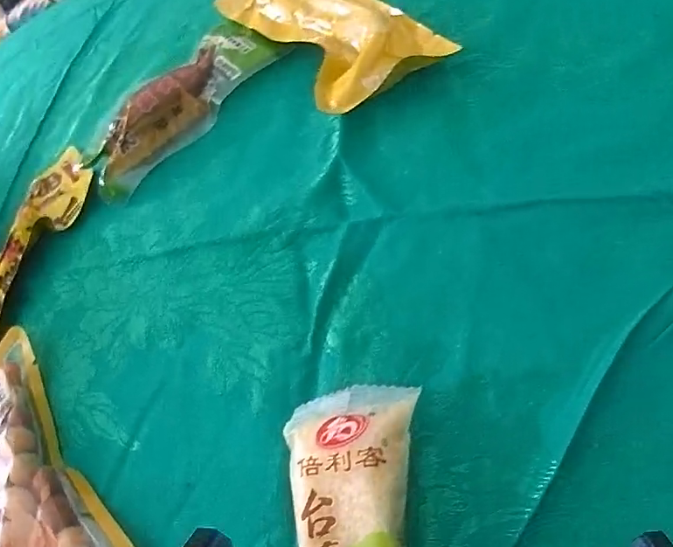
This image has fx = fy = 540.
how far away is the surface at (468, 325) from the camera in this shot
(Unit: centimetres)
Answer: Approximately 16.8 cm.
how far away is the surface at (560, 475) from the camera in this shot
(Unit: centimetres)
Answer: Approximately 13.7 cm.
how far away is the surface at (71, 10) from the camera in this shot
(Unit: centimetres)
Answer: Approximately 45.4 cm.
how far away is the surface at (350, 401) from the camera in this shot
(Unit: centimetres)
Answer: Approximately 16.1 cm.
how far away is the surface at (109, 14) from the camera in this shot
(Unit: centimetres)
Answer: Approximately 40.0 cm.
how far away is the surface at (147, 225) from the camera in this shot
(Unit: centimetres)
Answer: Approximately 24.4 cm.
